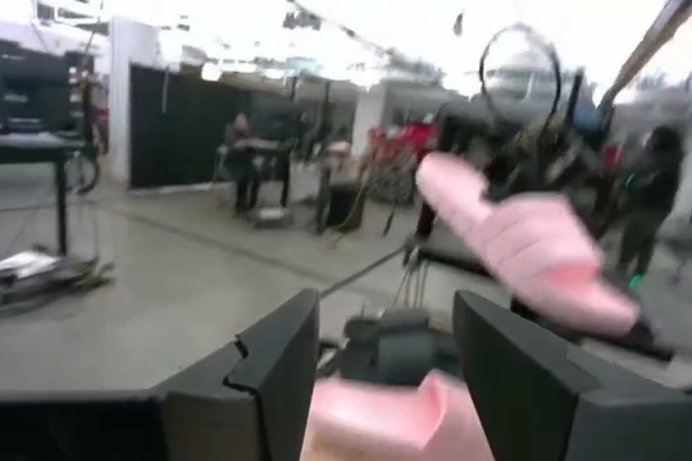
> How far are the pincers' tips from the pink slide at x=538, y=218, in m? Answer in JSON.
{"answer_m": 0.409}
